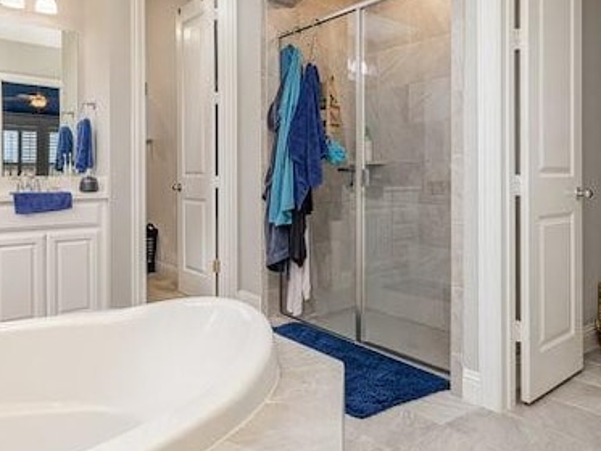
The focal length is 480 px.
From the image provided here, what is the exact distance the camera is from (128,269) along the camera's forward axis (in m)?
2.94

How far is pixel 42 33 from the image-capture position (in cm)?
307

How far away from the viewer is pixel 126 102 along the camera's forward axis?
2.84 m

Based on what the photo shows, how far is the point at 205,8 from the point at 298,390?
3049mm

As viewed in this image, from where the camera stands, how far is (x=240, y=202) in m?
3.38

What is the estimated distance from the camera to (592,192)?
261 cm

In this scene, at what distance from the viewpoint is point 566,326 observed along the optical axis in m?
2.38

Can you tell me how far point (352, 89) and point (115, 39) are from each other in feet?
4.96

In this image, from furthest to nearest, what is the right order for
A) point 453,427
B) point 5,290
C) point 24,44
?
point 24,44, point 5,290, point 453,427

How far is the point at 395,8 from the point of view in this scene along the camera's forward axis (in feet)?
9.73

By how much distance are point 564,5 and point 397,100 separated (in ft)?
3.64

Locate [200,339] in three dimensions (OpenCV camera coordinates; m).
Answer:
(-0.32, 0.36, 1.58)

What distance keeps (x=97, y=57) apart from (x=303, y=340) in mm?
2173

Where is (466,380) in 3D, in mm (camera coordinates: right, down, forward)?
(700, 651, 2168)

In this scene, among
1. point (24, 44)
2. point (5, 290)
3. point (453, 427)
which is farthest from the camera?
point (24, 44)

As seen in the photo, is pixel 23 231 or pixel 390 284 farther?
pixel 390 284

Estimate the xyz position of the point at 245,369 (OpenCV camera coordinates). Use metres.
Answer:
(-0.12, 0.31, 1.09)

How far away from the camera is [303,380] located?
47.8 inches

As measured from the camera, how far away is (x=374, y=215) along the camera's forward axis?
10.3 feet

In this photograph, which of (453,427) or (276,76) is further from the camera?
(276,76)

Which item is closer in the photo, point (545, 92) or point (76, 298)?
point (545, 92)

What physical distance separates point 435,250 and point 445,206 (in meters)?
0.28

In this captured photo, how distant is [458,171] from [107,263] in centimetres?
203
